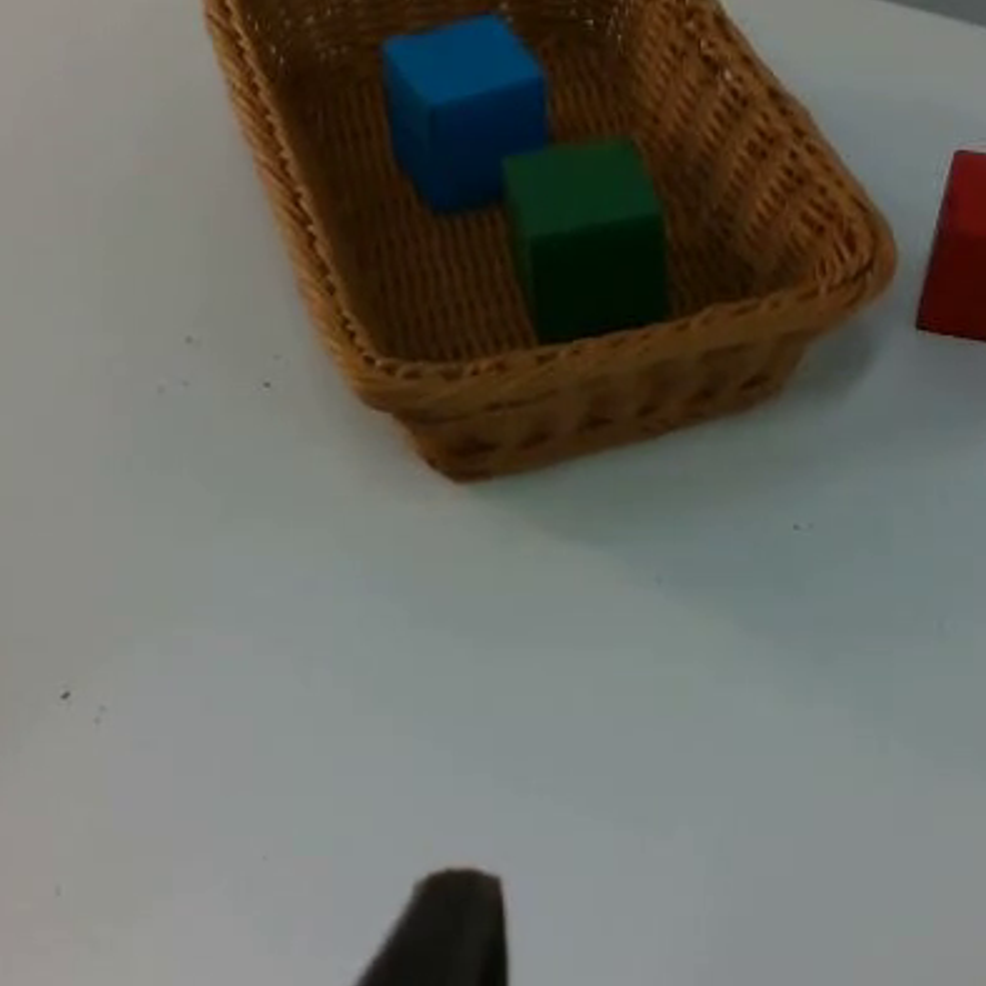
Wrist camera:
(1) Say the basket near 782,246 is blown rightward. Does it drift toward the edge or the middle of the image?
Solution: the edge
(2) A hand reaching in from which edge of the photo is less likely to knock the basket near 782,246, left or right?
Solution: left
